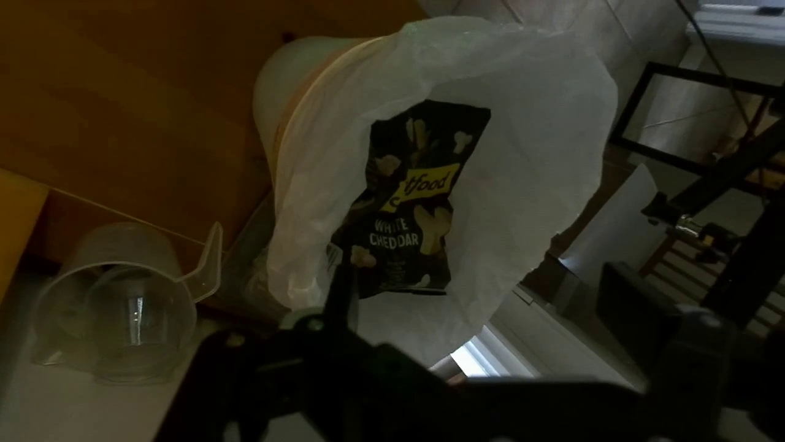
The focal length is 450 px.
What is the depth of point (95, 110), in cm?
44.9
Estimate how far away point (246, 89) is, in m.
0.499
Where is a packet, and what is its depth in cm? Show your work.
Pixel: (408, 209)
Edges: (383, 291), (430, 100)
Apparent size = √((430 - 383)² + (291 - 100)²) = 197 px
Physical size ≈ 15.8 cm
Depth = focal length · physical size / apparent size = 450 · 15.8 / 197 = 36.1 cm
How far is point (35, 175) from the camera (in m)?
0.451
